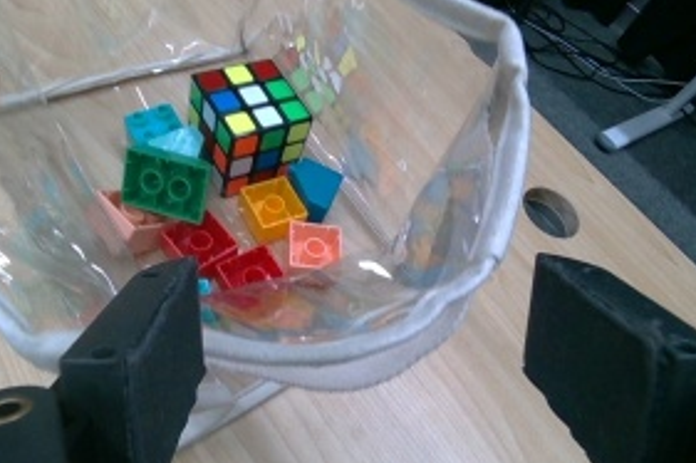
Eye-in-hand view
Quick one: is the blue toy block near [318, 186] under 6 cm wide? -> yes
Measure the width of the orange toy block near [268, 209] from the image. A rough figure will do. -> 4 cm
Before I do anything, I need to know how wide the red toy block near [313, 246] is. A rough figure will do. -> 3 cm
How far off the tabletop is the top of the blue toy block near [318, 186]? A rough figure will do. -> 3 cm
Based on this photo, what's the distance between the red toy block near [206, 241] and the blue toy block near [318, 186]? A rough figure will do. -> 8 cm
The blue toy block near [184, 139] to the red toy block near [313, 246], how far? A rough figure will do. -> 10 cm
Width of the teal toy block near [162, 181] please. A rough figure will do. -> 3 cm
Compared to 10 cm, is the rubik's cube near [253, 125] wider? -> no
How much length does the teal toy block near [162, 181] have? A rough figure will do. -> 5 cm
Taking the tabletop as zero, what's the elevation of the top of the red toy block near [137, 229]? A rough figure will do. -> 4 cm
